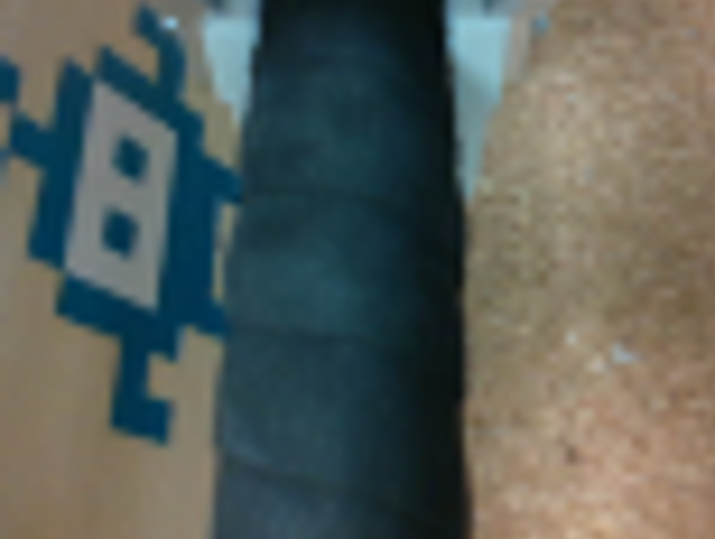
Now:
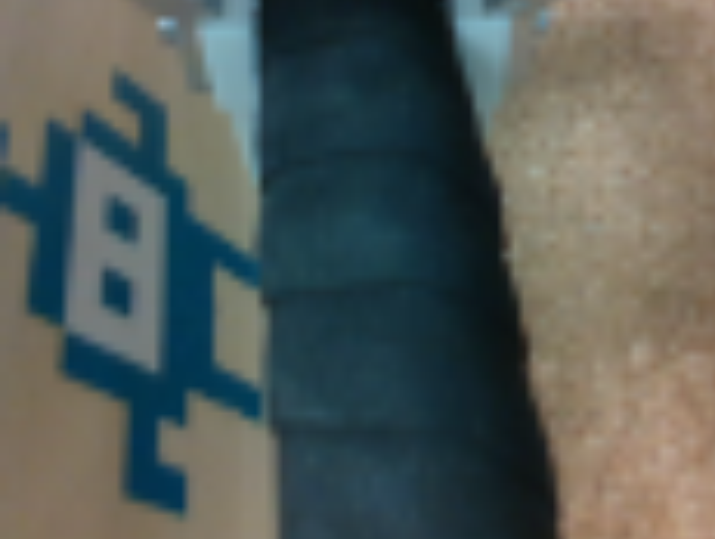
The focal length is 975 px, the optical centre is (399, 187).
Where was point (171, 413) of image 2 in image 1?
moved
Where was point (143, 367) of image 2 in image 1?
moved
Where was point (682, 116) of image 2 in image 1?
out of view
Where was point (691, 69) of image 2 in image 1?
out of view
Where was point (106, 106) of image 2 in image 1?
moved
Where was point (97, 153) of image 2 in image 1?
moved
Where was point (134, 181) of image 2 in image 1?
moved
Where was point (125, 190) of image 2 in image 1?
moved
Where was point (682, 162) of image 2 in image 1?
out of view
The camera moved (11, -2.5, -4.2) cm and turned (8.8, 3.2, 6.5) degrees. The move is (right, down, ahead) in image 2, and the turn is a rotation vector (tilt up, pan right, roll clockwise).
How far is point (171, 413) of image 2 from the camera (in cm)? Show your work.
Match in image 1: it moved, so can't triangulate
Depth ≈ 15.5 cm
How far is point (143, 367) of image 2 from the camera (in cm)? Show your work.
Match in image 1: it moved, so can't triangulate
Depth ≈ 15.0 cm
